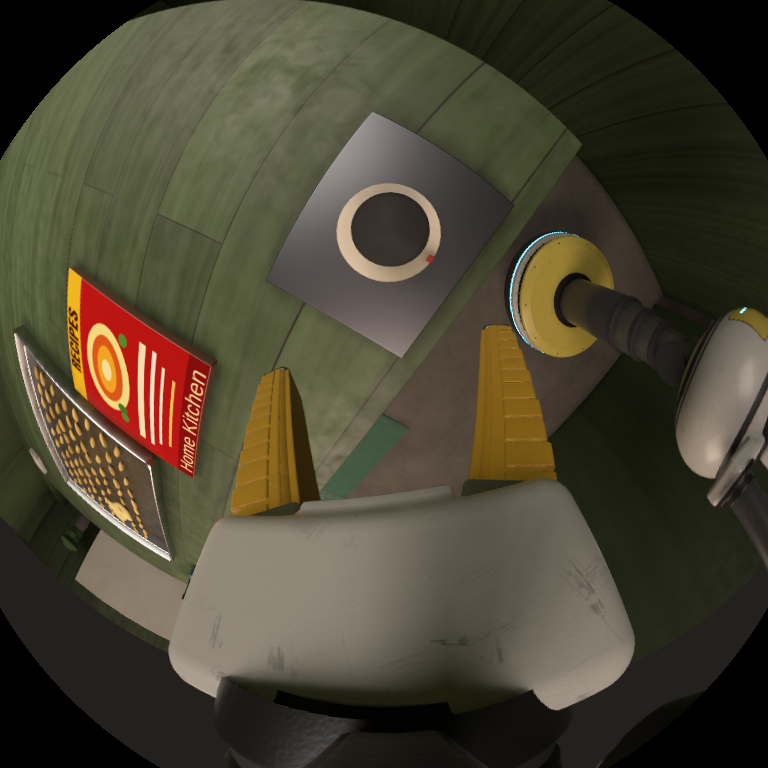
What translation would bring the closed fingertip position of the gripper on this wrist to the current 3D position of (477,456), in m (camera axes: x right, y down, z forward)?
(0.025, 0.033, -0.097)

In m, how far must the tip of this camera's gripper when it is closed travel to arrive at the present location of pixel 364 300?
0.131

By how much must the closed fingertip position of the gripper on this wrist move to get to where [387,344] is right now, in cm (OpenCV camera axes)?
(0.2, -3.2, 13.0)

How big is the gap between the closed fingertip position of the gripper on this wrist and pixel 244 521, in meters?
0.130

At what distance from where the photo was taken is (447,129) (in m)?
0.189

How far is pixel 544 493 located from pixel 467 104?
359 millimetres

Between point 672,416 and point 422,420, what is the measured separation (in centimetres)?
127.6

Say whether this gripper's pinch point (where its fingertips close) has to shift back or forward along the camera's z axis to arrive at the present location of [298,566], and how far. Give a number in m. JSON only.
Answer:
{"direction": "back", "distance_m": 0.129}

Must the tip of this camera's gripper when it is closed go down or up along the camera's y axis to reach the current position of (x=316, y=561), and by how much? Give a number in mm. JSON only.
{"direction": "down", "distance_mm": 45}

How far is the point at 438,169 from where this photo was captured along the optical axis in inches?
7.97

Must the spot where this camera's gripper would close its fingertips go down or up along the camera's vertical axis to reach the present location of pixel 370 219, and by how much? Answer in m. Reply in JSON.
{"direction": "up", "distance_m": 0.117}

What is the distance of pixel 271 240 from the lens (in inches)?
9.91

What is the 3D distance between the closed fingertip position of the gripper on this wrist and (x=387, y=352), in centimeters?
15.7

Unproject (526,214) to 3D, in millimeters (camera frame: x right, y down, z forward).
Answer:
(164, -195, 234)

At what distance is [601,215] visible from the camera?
30.05 inches

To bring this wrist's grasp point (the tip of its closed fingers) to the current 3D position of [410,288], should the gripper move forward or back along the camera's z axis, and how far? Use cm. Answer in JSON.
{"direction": "forward", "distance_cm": 9.9}

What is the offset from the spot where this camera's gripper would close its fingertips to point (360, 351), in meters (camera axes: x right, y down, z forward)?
(-0.030, -0.027, 0.154)

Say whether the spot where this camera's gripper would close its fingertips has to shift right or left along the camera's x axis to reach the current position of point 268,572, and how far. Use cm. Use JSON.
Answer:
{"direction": "left", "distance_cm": 2.3}

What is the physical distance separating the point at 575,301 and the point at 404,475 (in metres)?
1.254

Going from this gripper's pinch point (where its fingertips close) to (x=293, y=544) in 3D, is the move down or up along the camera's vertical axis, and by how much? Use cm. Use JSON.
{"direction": "down", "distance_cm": 4.4}
